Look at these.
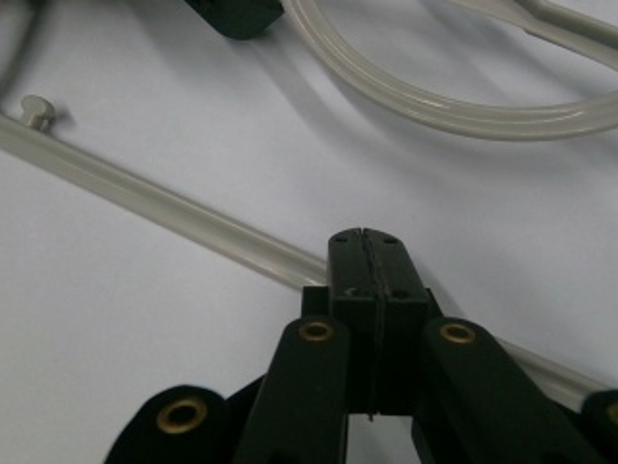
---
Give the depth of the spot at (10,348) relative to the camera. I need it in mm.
About 122 mm
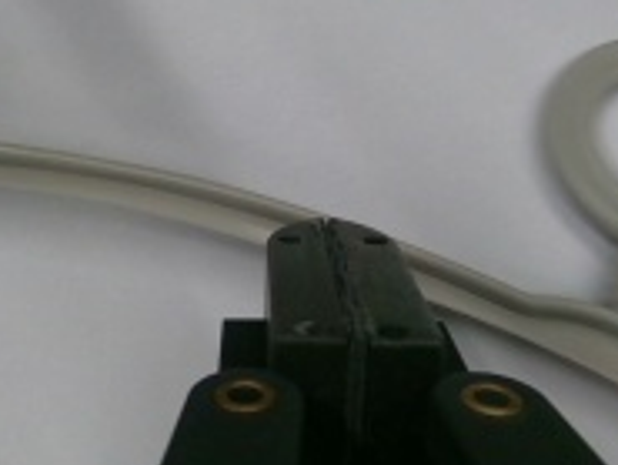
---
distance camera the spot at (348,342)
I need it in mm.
About 74 mm
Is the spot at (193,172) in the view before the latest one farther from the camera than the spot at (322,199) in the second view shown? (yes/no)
No
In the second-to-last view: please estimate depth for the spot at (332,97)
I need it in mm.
About 144 mm
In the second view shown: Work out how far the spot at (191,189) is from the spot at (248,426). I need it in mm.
About 107 mm
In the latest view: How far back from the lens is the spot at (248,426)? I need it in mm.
About 64 mm
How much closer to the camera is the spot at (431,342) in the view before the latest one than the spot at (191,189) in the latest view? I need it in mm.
102 mm
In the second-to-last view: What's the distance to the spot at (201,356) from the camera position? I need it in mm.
About 117 mm
